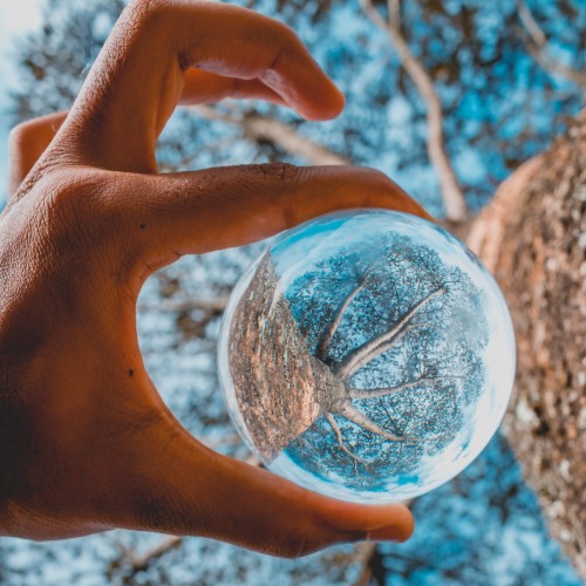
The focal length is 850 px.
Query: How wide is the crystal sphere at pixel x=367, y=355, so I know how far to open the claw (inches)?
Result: about 3.1in
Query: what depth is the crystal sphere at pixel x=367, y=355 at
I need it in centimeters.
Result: about 22.3cm
